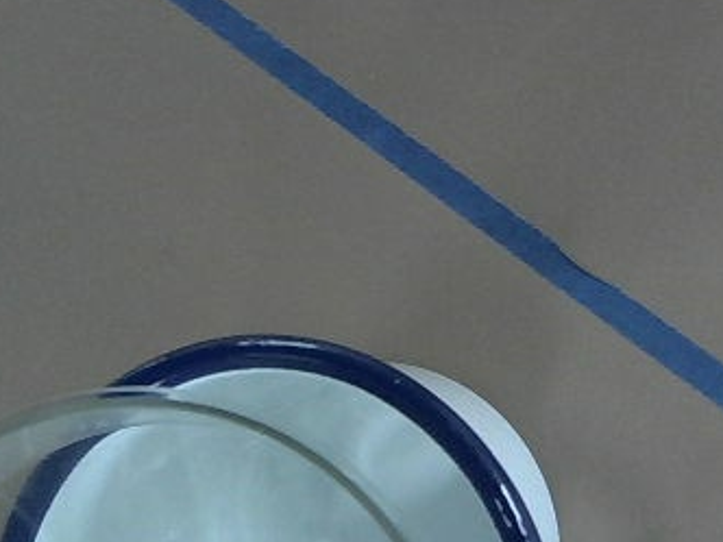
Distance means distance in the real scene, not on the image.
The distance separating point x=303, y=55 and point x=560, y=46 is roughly 7.7 cm.
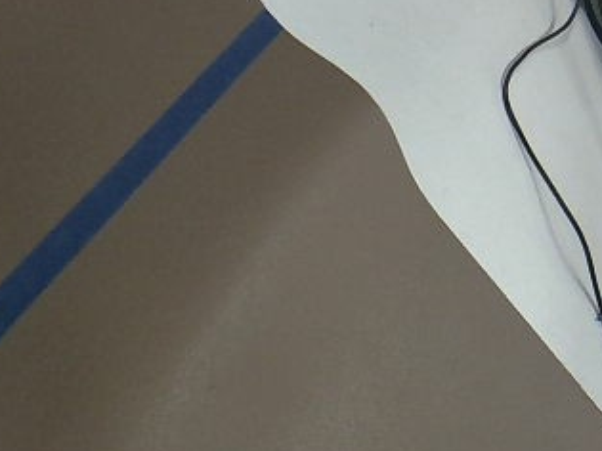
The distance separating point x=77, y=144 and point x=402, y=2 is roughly 34.9 cm.
